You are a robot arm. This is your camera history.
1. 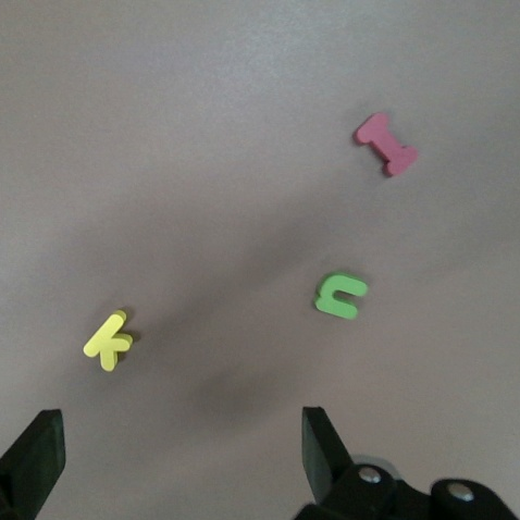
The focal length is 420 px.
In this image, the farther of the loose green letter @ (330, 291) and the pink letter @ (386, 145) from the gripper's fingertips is the pink letter.
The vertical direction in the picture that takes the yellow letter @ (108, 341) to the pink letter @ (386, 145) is up.
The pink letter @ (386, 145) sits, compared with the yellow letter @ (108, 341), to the right in the photo.
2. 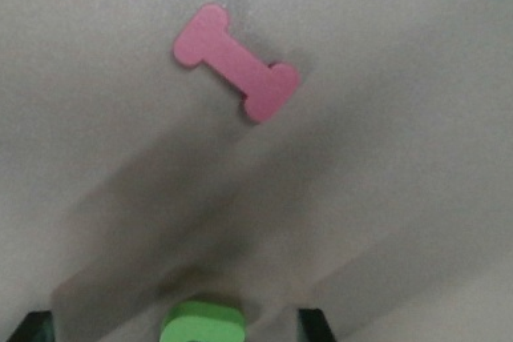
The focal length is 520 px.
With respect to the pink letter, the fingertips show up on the left side of the frame.
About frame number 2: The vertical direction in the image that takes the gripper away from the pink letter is down.
